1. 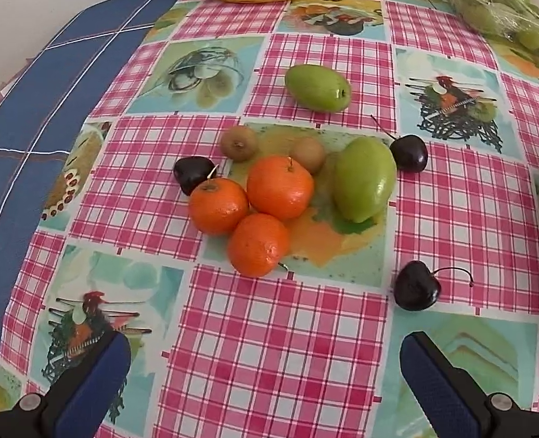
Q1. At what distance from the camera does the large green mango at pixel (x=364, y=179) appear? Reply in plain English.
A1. Roughly 181mm from the viewpoint.

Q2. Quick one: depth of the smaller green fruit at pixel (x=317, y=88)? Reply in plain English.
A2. Somewhere near 219mm.

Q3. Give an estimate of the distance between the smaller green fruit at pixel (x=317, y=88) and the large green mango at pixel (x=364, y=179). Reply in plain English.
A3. 84mm or so.

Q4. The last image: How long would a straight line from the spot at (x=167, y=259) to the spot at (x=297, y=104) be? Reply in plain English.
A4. Roughly 160mm.

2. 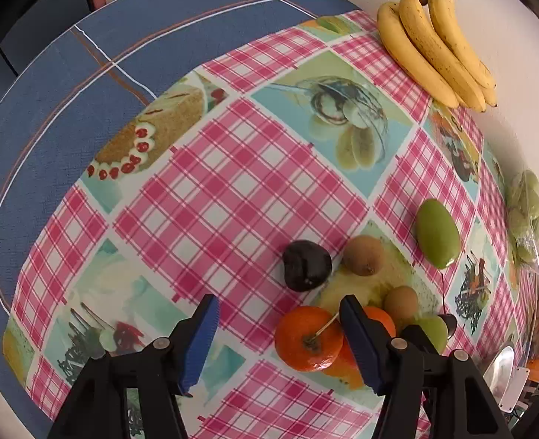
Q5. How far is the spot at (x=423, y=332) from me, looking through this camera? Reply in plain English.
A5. It's 115mm away.

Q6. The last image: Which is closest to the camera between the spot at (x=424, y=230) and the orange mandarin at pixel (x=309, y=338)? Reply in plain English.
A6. The closer one is the orange mandarin at pixel (x=309, y=338).

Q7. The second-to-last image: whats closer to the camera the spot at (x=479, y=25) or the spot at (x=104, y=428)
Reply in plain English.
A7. Should be the spot at (x=104, y=428).

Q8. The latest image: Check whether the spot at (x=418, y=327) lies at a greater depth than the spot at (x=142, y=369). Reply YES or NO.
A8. YES

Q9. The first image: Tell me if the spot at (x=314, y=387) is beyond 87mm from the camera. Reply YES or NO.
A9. YES

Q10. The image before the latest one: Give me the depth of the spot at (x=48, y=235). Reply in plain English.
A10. It's about 232mm away.

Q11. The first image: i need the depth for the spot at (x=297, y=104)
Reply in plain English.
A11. It's 254mm away.

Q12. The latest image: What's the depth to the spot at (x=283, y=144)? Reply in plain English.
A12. 149mm from the camera.

